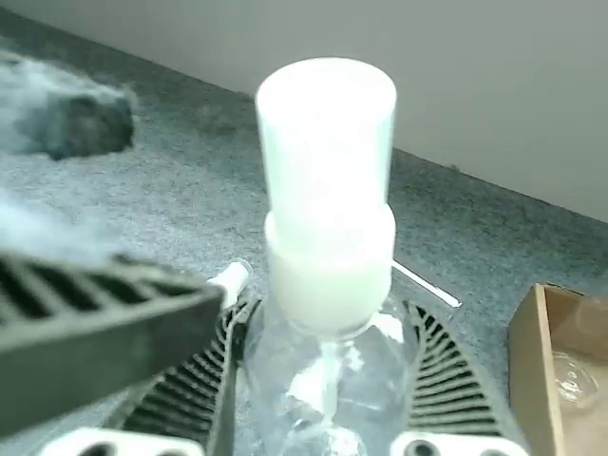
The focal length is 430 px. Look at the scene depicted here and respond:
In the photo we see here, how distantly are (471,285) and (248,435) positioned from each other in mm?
192

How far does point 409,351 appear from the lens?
100mm

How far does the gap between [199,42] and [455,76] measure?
0.284m

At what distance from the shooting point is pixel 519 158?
1.381 feet

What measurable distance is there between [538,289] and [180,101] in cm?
38.3

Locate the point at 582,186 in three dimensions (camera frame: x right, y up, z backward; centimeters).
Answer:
(25.7, 4.0, -41.2)

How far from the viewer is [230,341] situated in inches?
3.94

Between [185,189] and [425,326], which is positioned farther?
[185,189]

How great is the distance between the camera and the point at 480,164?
439 millimetres

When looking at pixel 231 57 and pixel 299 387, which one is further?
pixel 231 57

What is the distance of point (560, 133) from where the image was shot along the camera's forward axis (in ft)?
1.298

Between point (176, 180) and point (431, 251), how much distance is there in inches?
8.34

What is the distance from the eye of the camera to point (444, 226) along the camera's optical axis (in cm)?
36.5

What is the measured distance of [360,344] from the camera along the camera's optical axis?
9.2cm

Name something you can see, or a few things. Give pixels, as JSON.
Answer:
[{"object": "clear bottle", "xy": [286, 371]}]

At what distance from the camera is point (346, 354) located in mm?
91

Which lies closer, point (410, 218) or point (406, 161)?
point (410, 218)

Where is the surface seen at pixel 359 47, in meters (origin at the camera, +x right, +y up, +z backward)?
(0.044, 0.179, -0.424)
